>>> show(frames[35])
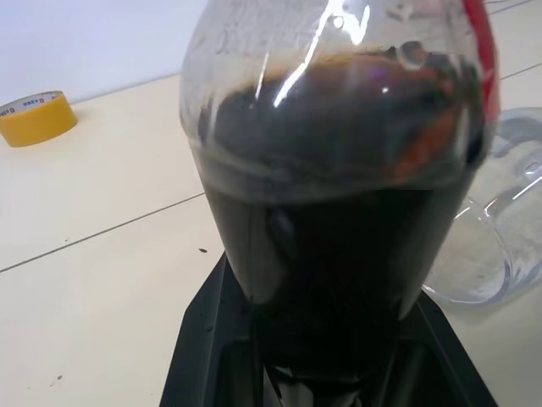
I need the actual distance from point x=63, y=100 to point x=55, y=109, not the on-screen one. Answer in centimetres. 2.3 cm
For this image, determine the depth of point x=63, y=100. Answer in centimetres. 43.2 cm
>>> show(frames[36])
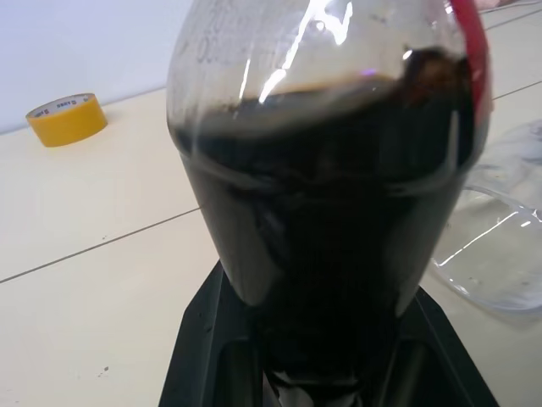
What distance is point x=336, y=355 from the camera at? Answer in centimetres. 6.2 cm
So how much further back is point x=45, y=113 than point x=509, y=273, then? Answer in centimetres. 29.9 cm
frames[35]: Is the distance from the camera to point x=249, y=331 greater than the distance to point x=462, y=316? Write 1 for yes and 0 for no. 0
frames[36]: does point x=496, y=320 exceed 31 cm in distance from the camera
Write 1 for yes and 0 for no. 0
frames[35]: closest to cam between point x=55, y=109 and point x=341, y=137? point x=341, y=137
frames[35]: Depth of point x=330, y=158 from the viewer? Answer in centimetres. 6.7 cm
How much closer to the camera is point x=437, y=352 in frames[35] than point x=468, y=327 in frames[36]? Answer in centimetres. 7.9 cm
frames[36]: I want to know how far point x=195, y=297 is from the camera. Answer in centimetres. 7.3 cm
